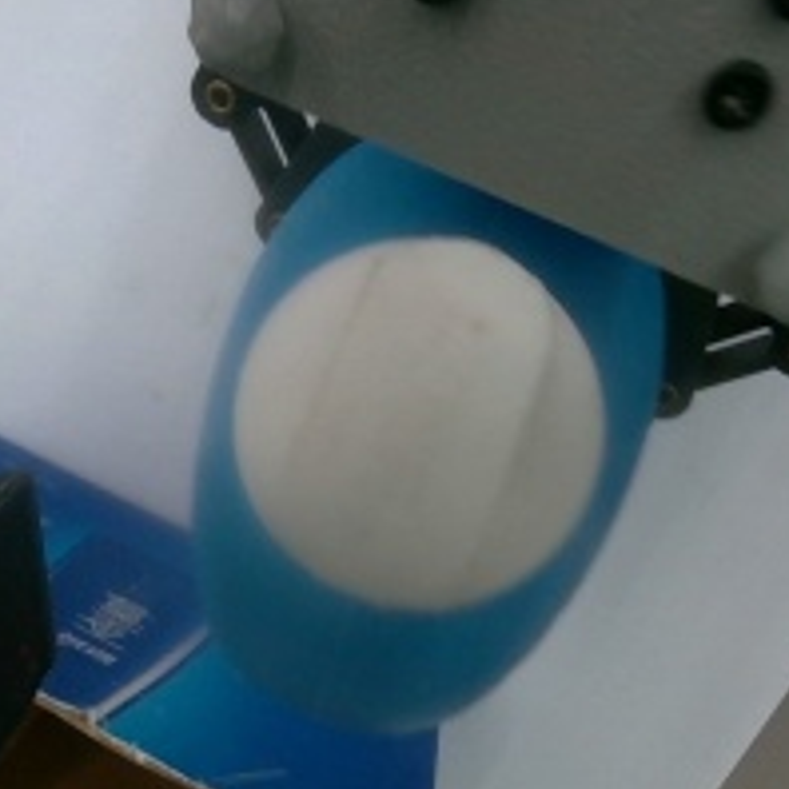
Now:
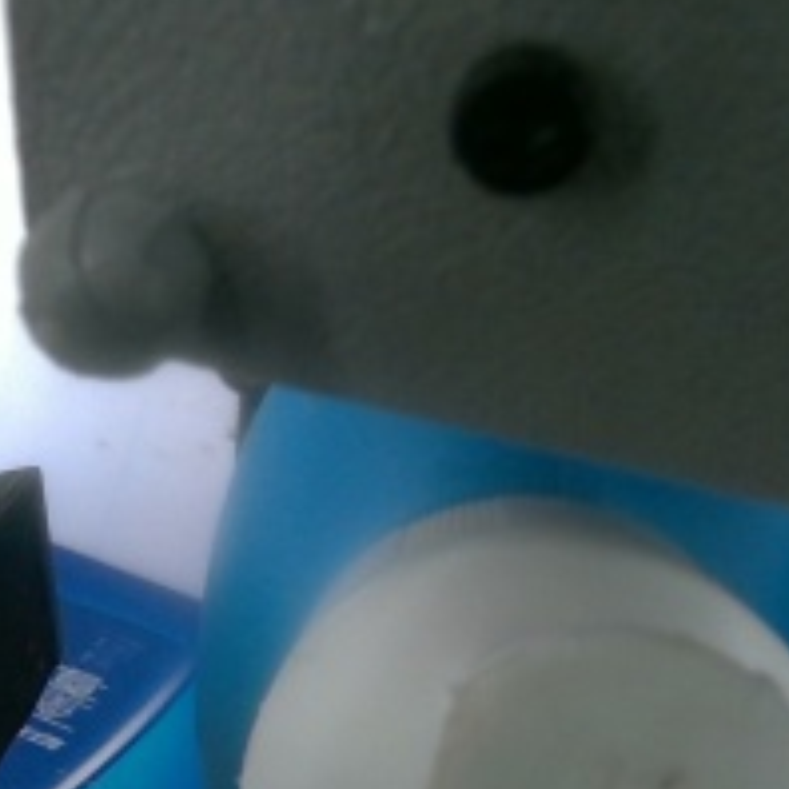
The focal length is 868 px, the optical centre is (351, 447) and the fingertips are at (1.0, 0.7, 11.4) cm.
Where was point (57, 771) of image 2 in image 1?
[112, 682]
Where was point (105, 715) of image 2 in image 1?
[153, 642]
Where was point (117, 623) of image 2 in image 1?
[158, 565]
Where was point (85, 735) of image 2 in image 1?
[135, 656]
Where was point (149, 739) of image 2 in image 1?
[191, 667]
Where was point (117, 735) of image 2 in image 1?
[163, 660]
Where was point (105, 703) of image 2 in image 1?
[152, 631]
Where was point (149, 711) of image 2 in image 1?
[189, 645]
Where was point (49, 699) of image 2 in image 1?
[101, 621]
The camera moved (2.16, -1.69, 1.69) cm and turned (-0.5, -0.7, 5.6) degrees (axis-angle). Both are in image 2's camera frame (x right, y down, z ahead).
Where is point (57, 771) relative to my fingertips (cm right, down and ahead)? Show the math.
Match in image 1: (112, 682)
Lens distortion: small
Corrected for the turn = (112, 682) rotated by (0.5, 0.7, -5.6) degrees = (147, 695)
Parallax in x = 147 − 57 = 90 px
Pixels from centre = 147 − 351 = -204 px
Depth = (focal length × move right − pixels from centre × move ahead) ÷ parallax = (868 × 2.16 − (-204) × 1.69) ÷ 90 = (1874.88 − (-344.76)) ÷ 90 = 2219.64 ÷ 90 = 24.7 cm
Right of the camera = (x − centre x) × depth ÷ focal length = (57 − 351) × 24.7 ÷ 868 = -8.4 cm
Down from the camera = (y − centre y) × depth ÷ focal length = (771 − 447) × 24.7 ÷ 868 = 9.2 cm
From the fingertips = (right, down, depth) − fingertips = (-8.4, 9.2, 24.7) − (1.0, 0.7, 11.4) = (-9.4, 8.5, 13.3) cm
Between the fingers? no
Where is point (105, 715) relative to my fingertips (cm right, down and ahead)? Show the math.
Match in image 1: (153, 642)
Lens distortion: small
Corrected for the turn = (153, 642) rotated by (0.5, 0.7, -5.6) degrees = (184, 651)
Parallax in x = 184 − 105 = 79 px
Pixels from centre = 184 − 351 = -167 px
Depth = (focal length × move right − pixels from centre × move ahead) ÷ parallax = (868 × 2.16 − (-167) × 1.69) ÷ 79 = (1874.88 − (-282.23)) ÷ 79 = 2157.11 ÷ 79 = 27.3 cm
Right of the camera = (x − centre x) × depth ÷ focal length = (105 − 351) × 27.3 ÷ 868 = -7.7 cm
Down from the camera = (y − centre y) × depth ÷ focal length = (715 − 447) × 27.3 ÷ 868 = 8.4 cm
From the fingertips = (right, down, depth) − fingertips = (-7.7, 8.4, 27.3) − (1.0, 0.7, 11.4) = (-8.7, 7.7, 15.9) cm
Between the fingers? no
